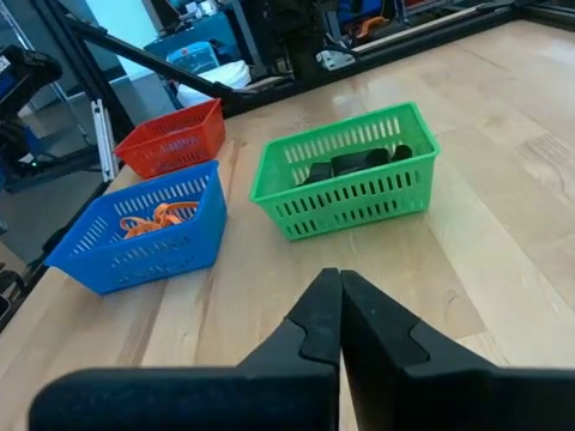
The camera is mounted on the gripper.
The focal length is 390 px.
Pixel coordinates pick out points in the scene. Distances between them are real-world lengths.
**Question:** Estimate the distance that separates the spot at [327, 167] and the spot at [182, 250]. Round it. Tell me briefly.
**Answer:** I get 16 centimetres.

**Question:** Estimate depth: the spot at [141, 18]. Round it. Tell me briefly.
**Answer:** I'd say 337 centimetres.

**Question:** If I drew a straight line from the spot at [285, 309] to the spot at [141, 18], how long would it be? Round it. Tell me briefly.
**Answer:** About 376 centimetres, straight-line.

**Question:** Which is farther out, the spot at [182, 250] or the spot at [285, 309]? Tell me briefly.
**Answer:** The spot at [182, 250], it's more distant.

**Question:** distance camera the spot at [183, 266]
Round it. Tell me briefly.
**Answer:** Approximately 35 centimetres.

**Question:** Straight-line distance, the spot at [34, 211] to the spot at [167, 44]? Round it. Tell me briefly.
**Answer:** The distance is about 182 centimetres.

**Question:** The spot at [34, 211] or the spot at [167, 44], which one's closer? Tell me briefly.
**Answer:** the spot at [167, 44]

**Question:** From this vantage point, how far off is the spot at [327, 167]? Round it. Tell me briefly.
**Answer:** Approximately 38 centimetres.

